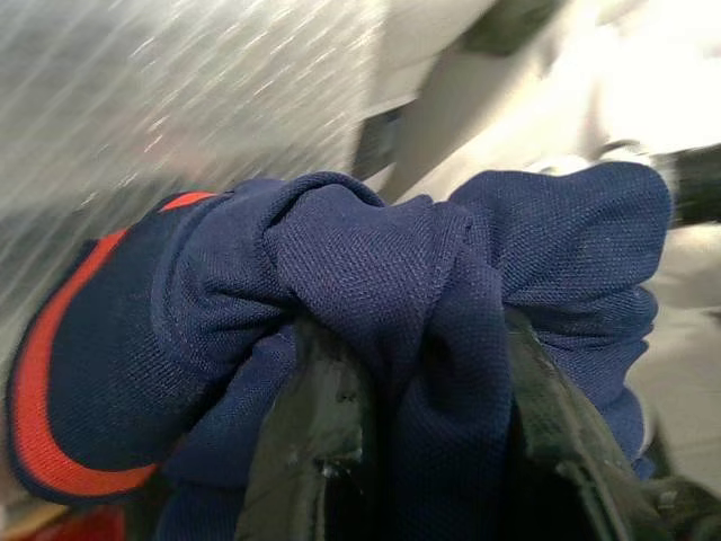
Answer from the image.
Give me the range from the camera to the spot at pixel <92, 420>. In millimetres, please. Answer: The camera is 104 millimetres from the spot at pixel <92, 420>.
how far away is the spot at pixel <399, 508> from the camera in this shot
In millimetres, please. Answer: It's about 63 millimetres away.
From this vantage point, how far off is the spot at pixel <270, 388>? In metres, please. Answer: Roughly 0.088 metres from the viewpoint.
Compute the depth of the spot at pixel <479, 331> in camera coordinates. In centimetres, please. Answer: About 6.4 centimetres.
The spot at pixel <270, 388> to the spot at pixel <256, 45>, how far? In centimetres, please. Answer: Roughly 12.9 centimetres in a straight line.
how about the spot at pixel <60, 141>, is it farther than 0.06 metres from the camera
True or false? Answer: True
